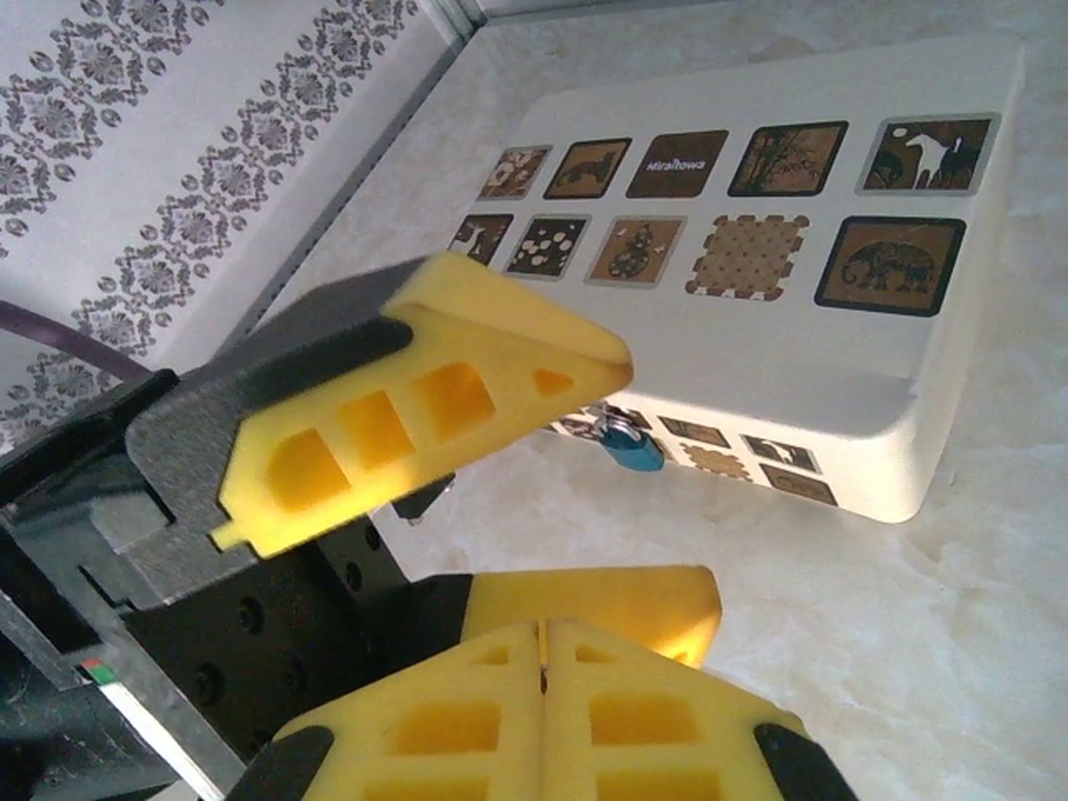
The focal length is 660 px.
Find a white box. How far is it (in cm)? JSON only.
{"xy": [795, 296], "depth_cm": 23.3}
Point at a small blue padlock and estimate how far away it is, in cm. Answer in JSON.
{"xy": [628, 443], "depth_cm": 30.2}
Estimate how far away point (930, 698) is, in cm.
22.8
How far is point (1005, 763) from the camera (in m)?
0.211
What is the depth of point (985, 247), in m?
0.243
